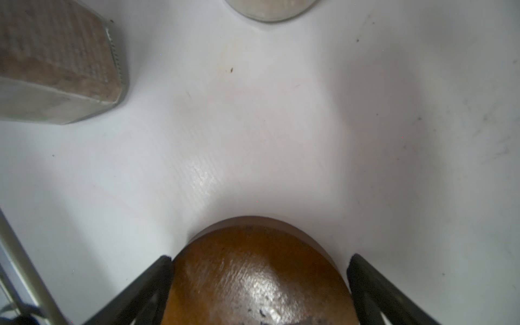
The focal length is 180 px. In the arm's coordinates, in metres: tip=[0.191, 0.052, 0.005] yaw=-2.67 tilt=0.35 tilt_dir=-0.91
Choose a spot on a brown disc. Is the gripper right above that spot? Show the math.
Brown disc: at (253, 273)
Spot straight below the gripper: (257, 264)
Gap right in the image ≈ -0.002 m
Gap up in the image ≈ -0.001 m
Image right, in the arm's axes = (cos(yaw), sin(yaw)) = (cos(-2.67), sin(-2.67)) = (-0.891, -0.454)
Image up, in the arm's axes = (-sin(yaw), cos(yaw)) = (0.454, -0.891)
Move = gap right × image right + gap up × image up = -0.002 × (-0.891, -0.454) + (-0.001) × (0.454, -0.891) = (0.001, 0.002) m
Goal = tip + move = (0.191, 0.052) + (0.001, 0.002) = (0.192, 0.054) m
Length of the move = √(0.001² + 0.002²) = 0.002 m
Lined up (within 0.02 m)? 0.002 < 0.02, so yes
